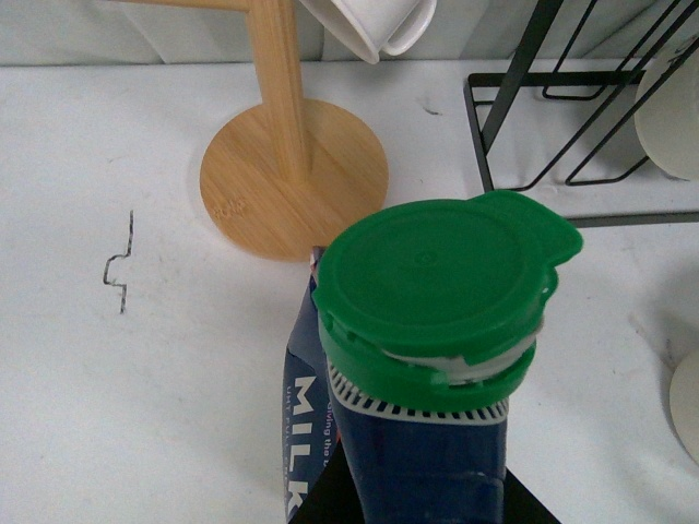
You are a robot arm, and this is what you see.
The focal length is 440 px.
Distance of the surface at (368,402) from the lens in millimeters? Leave out the unit. -> 58
The surface at (620,182) to the surface at (612,179), how far in millimeters? Leave out the unit. -> 8
Could you estimate how far the surface at (152,92) is from the camera in millimeters? Leave out the unit. -> 330
need distance the surface at (368,402) to the surface at (31,276)
(in millimeters) Leave out the unit. -> 298
Can you tell me whether the surface at (31,276) or the surface at (329,489) is closer to the camera? -> surface at (329,489)
When you look at this photo, can you tell me which of the two, the surface at (23,362) or the surface at (612,179), is positioned farther away from the camera that took it? -> surface at (612,179)
How far into the scene is the surface at (620,182), counting from the camera in millimeters? Leave out the unit. -> 304
